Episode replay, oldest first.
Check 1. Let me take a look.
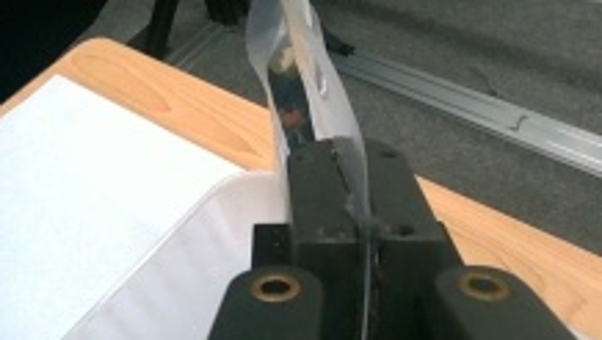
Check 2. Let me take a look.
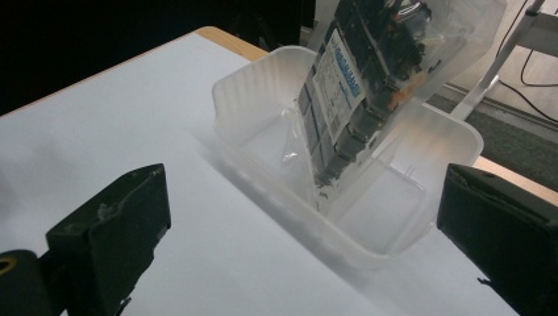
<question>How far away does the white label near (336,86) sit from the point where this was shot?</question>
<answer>~0.8 ft</answer>
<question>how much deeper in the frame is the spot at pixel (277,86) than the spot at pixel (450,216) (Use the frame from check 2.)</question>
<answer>~0.9 ft</answer>
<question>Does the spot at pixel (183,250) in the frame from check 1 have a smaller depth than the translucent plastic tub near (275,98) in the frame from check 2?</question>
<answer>yes</answer>
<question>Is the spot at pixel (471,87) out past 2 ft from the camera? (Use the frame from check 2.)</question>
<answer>yes</answer>
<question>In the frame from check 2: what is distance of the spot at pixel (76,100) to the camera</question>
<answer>~1.4 ft</answer>
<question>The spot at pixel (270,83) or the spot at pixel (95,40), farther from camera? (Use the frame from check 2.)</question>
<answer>the spot at pixel (95,40)</answer>
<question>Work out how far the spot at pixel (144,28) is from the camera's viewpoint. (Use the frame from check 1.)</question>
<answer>~5.1 ft</answer>
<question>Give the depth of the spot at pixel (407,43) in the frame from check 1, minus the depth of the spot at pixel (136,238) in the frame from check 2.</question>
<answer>4.4 ft</answer>
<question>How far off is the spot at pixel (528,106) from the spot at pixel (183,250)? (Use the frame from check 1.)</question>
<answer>~3.6 ft</answer>
